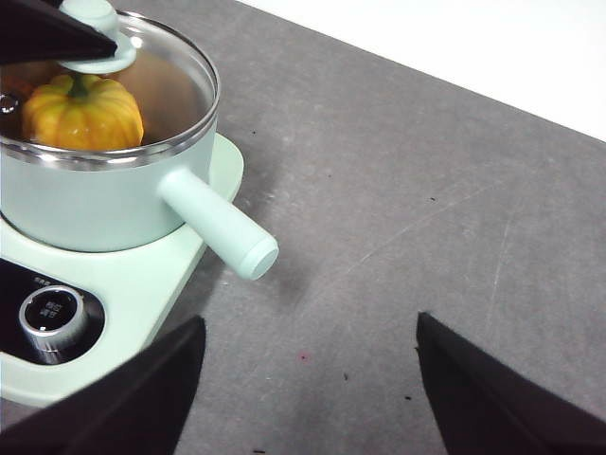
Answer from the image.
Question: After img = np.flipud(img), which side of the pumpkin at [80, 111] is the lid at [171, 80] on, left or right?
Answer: right

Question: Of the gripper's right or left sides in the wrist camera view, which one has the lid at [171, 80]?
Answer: left

